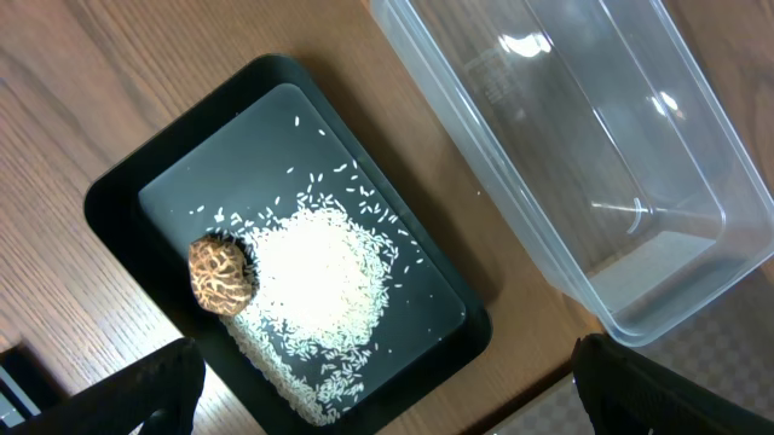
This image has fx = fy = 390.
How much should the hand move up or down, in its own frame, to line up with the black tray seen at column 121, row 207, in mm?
Shift 56mm down.
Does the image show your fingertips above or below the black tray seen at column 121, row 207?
In the image, the fingertips are below the black tray seen at column 121, row 207.
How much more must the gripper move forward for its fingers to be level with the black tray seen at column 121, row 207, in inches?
About 8in.
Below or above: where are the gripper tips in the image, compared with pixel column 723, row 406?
The gripper tips appear above pixel column 723, row 406 in the image.
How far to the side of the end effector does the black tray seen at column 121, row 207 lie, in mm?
Roughly 212mm to the left.
